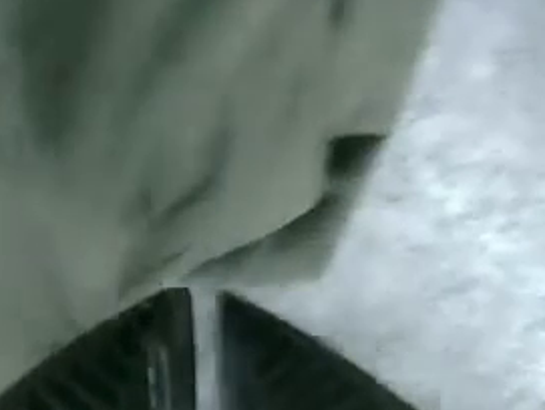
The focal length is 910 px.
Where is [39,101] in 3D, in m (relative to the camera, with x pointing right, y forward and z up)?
(-0.037, 0.143, 0.016)

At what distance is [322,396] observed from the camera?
109 mm

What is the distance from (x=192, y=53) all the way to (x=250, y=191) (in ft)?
0.09

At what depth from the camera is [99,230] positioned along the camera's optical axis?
156 millimetres

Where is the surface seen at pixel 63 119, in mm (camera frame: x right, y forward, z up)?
(-34, 145, 14)

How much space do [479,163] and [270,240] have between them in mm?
43

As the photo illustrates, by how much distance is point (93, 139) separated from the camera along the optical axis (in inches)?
5.80

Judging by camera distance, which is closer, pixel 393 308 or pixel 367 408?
pixel 367 408

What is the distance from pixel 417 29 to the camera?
15.4 centimetres

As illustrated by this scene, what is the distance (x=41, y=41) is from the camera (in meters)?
0.14

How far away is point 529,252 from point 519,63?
4.3 centimetres

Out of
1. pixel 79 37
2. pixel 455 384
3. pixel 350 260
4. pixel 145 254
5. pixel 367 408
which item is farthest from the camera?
pixel 455 384

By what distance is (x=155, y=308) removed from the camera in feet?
0.42

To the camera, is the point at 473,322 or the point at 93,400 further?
the point at 473,322

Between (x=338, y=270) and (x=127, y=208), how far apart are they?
1.92 inches

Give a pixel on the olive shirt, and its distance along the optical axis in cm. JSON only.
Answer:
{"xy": [7, 19], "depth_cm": 13.5}

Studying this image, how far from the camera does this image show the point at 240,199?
158 millimetres

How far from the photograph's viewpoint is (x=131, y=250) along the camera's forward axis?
0.16 meters
